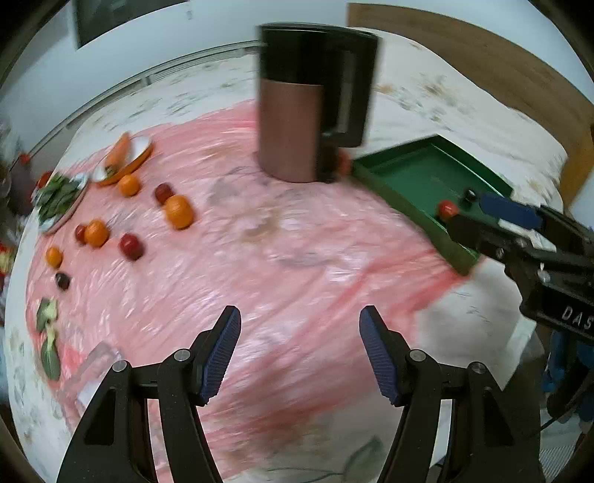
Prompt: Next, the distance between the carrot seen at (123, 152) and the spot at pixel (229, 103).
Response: Approximately 30.8 centimeters

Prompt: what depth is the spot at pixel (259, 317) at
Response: Approximately 19.7 centimeters

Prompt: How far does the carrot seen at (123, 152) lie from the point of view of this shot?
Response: Approximately 35.3 centimeters

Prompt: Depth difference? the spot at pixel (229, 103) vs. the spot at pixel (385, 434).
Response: Approximately 37.0 centimeters

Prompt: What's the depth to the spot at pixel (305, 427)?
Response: Approximately 14.1 centimeters

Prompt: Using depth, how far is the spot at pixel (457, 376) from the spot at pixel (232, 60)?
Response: Approximately 149.3 centimeters

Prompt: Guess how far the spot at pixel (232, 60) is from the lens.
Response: Approximately 92.2 centimeters

